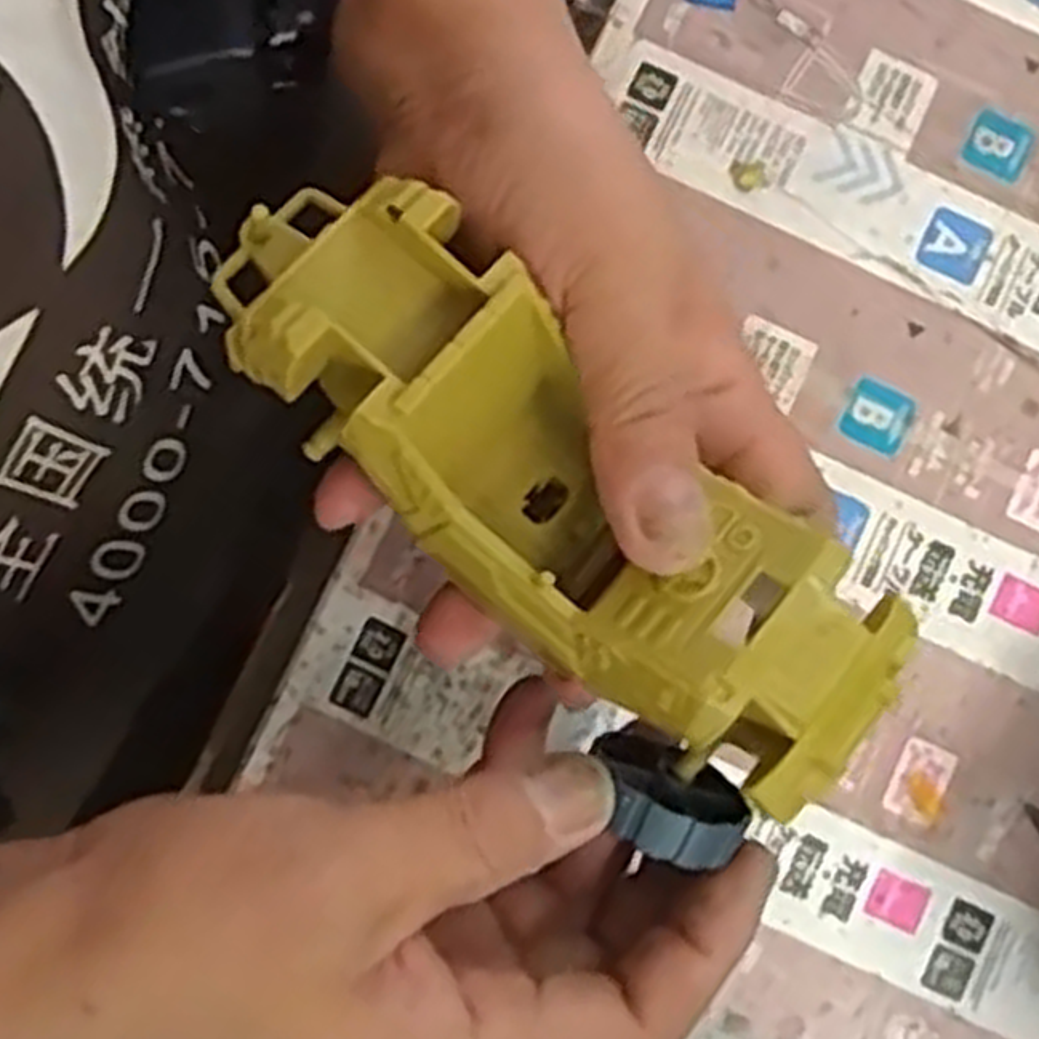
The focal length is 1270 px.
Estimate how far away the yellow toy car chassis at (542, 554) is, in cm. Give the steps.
Endpoints: (246, 222), (857, 755)
True size ≈ 17.8 cm
Apparent size = √((857 − 246)² + (755 − 222)²) = 811 px
Depth = focal length × true size / apparent size = 1270 × 17.8 / 811 = 27.9 cm
